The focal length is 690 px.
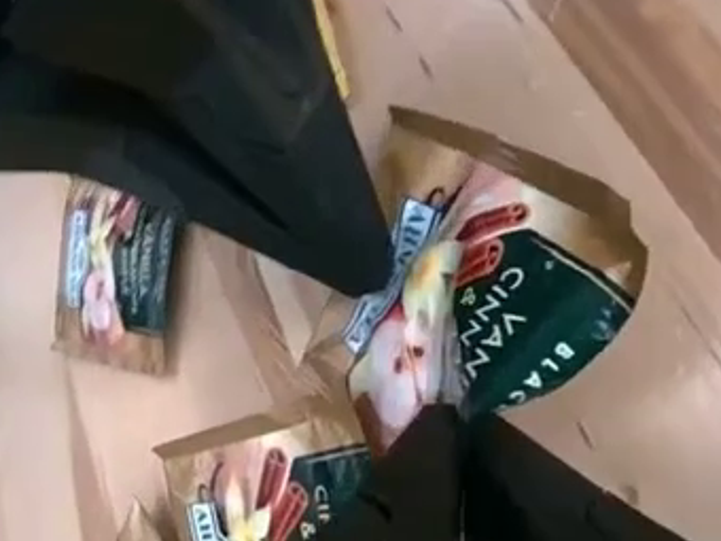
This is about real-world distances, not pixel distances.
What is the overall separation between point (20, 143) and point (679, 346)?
114mm

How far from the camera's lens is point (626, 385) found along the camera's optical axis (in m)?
0.097

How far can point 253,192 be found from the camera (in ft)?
0.406

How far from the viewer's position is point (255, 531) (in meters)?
0.148

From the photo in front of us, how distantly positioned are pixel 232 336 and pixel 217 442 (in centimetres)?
2.6

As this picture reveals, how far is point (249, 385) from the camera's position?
0.158 m

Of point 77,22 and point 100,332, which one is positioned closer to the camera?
point 77,22

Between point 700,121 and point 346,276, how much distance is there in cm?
6.5

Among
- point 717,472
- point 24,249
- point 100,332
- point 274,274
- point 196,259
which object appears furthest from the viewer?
point 24,249

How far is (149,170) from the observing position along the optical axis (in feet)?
0.407

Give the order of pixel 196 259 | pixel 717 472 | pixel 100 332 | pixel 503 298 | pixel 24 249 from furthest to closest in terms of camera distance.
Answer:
1. pixel 24 249
2. pixel 100 332
3. pixel 196 259
4. pixel 503 298
5. pixel 717 472

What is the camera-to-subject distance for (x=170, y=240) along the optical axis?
0.615 ft

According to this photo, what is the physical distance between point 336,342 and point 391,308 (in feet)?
0.055

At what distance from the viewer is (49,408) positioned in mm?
232

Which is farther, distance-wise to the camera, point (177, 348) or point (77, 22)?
point (177, 348)

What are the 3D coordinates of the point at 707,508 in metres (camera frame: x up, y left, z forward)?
(-0.032, -0.046, 0.086)

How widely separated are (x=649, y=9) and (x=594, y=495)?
2.82 inches

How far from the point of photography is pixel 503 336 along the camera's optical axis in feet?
0.356

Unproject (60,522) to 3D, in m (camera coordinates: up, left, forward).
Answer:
(-0.080, 0.095, 0.218)

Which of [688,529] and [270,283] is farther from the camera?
[270,283]

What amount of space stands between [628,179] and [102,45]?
8.6cm

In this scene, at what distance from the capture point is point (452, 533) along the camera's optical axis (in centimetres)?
6.6

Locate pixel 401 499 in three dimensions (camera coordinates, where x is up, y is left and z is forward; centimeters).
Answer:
(-2.4, -0.4, 7.0)
